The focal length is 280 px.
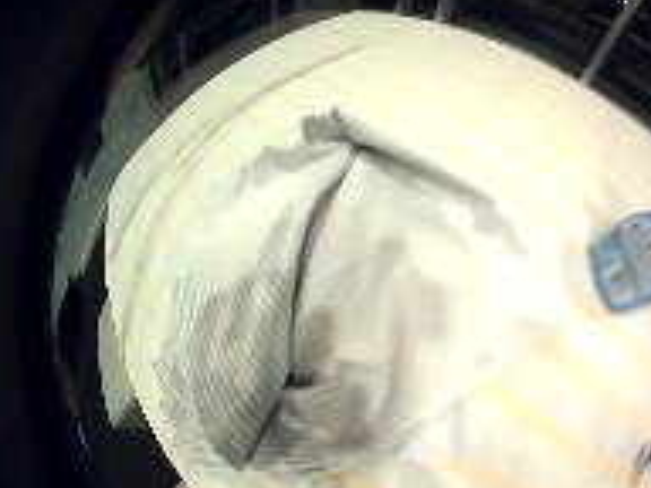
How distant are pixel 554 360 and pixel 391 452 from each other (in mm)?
159

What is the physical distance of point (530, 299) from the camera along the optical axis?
0.599 feet

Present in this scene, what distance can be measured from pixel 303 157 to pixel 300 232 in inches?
4.10

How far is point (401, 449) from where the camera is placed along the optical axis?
0.554 feet

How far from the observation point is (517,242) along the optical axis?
210mm

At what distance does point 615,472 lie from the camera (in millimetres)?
81

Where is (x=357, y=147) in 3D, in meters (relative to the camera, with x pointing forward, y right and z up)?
(0.308, 0.028, 0.106)

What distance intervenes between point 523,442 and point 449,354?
0.097 metres

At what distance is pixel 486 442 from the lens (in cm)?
14.8

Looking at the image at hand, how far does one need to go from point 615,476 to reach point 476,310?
0.213 meters

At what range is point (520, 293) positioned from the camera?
188mm

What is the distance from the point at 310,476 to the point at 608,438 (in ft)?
0.860

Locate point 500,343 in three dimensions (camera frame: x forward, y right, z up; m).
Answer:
(0.176, 0.131, -0.080)

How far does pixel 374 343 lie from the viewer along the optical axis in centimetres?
20.4

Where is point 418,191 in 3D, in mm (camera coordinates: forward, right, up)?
(260, 87, 52)

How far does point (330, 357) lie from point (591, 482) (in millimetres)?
251

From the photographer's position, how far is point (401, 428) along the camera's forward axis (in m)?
0.174

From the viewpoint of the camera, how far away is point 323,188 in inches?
11.02
